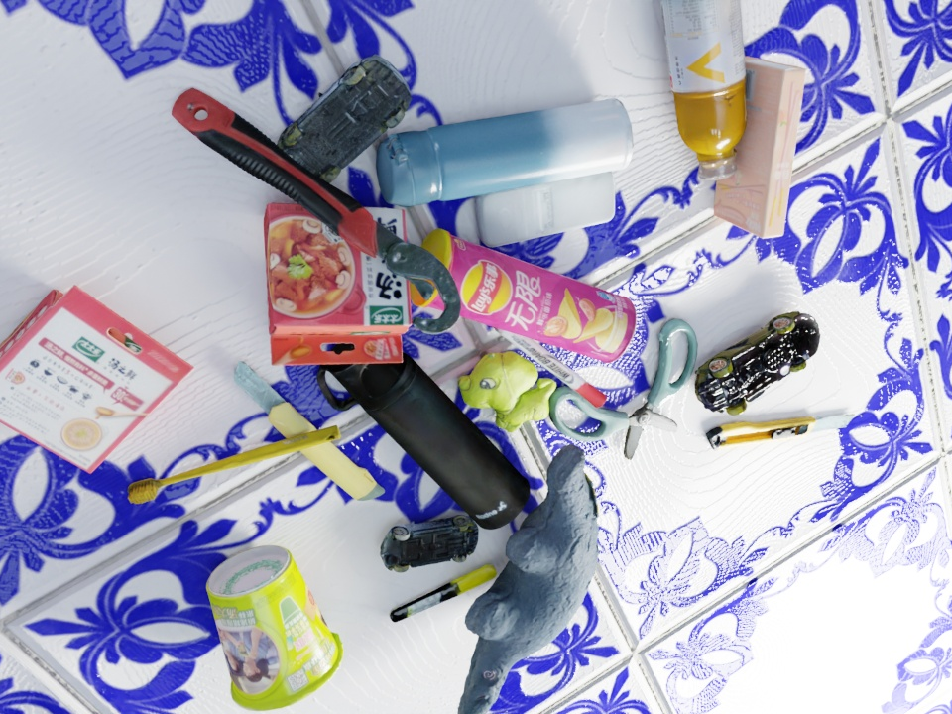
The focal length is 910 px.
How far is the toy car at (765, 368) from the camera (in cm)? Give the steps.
Opposite edges: (701, 402), (816, 322)
True size parallel to the image plane ~ 15.6 cm
Size in the image = sqrt((816 - 701)**2 + (402 - 322)**2) = 140 px
Distance from the camera = focal length * true size / size in the image = 910 * 15.6 / 140 = 101.4 cm
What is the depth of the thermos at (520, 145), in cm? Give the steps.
Opposite edges: (377, 174), (632, 132)
True size parallel to the image plane ~ 22.3 cm
Size in the image = sqrt((632 - 377)**2 + (174 - 132)**2) = 258 px
Distance from the camera = focal length * true size / size in the image = 910 * 22.3 / 258 = 78.7 cm
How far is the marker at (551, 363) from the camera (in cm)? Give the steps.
Opposite edges: (501, 330), (605, 403)
True size parallel to the image plane ~ 12.6 cm
Size in the image = sqrt((605 - 501)**2 + (403 - 330)**2) = 127 px
Distance from the camera = focal length * true size / size in the image = 910 * 12.6 / 127 = 90.3 cm
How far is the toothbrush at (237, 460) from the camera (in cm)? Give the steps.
Opposite edges: (128, 497), (337, 427)
True size parallel to the image plane ~ 19.9 cm
Size in the image = sqrt((337 - 128)**2 + (497 - 427)**2) = 220 px
Distance from the camera = focal length * true size / size in the image = 910 * 19.9 / 220 = 82.3 cm
